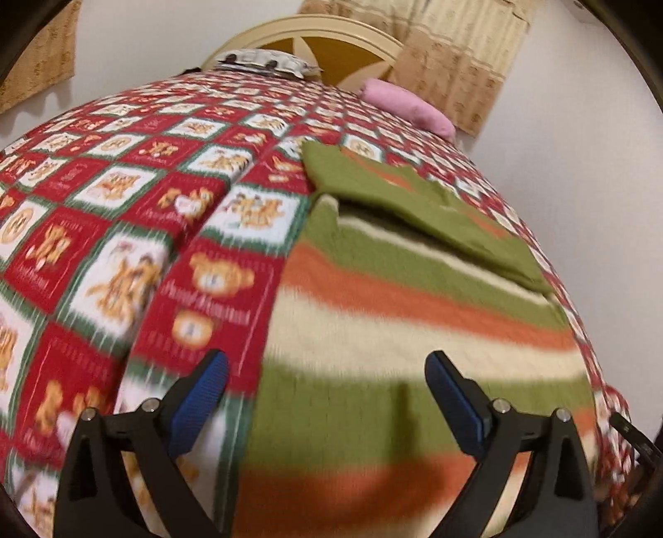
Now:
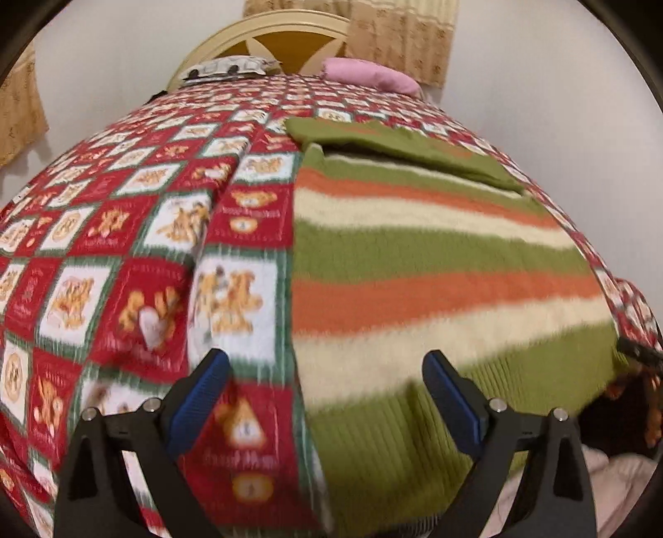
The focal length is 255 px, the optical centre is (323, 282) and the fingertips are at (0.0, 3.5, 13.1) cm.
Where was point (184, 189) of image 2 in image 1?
[141, 222]
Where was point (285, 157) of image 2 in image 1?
[286, 201]
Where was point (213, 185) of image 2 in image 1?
[177, 226]
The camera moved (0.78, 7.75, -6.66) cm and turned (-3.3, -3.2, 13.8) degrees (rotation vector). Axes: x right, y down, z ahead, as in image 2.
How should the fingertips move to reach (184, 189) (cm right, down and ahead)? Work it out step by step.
Same point in image 1: (141, 222)
Lens distortion: too large to triangulate
Estimated depth ≈ 22.8 cm
Right of the camera ≈ -14.8 cm
Down from the camera ≈ -9.9 cm
Offset = (right, down, depth) − fingertips = (-14.8, -9.9, 22.8) − (0.0, 3.5, 13.1) = (-14.8, -13.4, 9.7) cm
Between the fingers? no
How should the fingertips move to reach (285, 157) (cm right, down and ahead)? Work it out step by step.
Same point in image 1: (286, 201)
Lens distortion: too large to triangulate
Estimated depth ≈ 28.5 cm
Right of the camera ≈ -4.7 cm
Down from the camera ≈ -15.5 cm
Offset = (right, down, depth) − fingertips = (-4.7, -15.5, 28.5) − (0.0, 3.5, 13.1) = (-4.7, -19.0, 15.4) cm
Between the fingers? no
